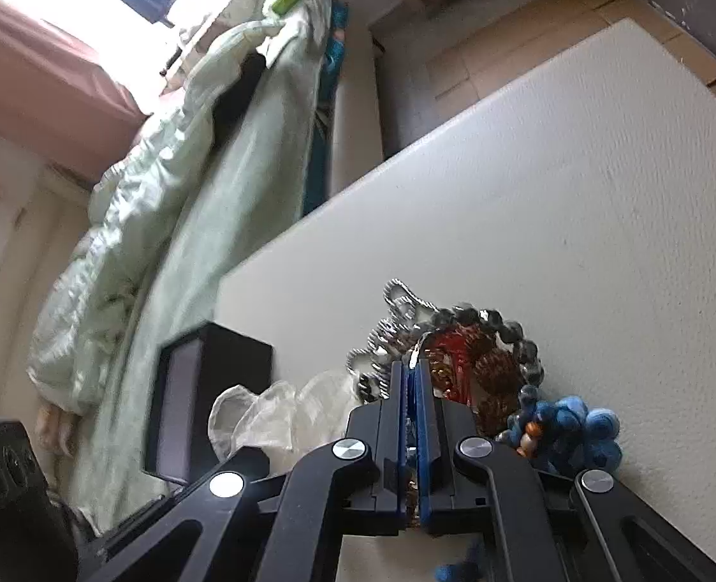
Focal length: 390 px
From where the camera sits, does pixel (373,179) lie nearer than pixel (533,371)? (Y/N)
N
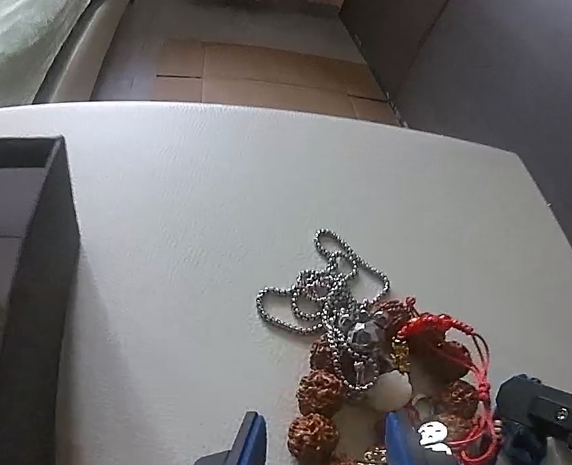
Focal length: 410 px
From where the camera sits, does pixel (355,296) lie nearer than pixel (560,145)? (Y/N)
Y
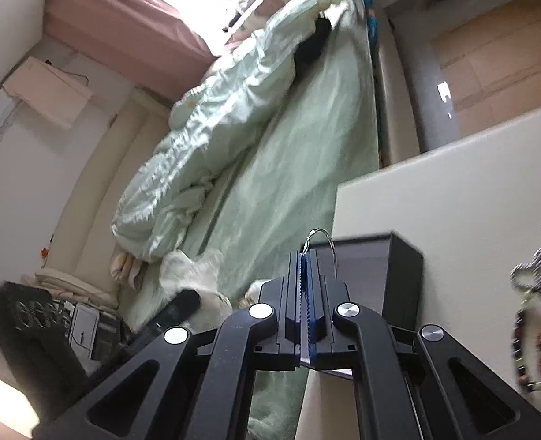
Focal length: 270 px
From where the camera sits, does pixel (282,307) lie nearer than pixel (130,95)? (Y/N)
Y
